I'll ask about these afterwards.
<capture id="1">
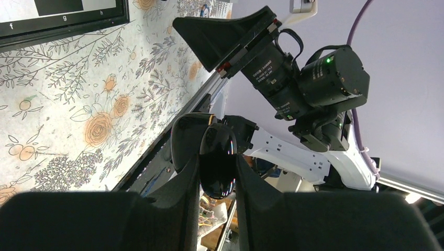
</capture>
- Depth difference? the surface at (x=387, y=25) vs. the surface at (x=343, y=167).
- 15 cm
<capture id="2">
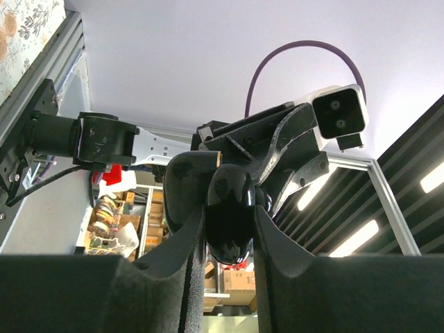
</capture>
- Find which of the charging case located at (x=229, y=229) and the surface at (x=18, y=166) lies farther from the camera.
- the surface at (x=18, y=166)
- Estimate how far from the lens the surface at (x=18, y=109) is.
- 43 cm
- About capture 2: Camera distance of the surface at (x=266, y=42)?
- 70 cm
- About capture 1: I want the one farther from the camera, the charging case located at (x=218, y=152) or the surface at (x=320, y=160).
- the surface at (x=320, y=160)
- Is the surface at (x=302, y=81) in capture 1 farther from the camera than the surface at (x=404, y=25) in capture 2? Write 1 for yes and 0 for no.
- 0
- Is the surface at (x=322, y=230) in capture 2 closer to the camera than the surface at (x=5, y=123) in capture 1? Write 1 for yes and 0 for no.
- 0
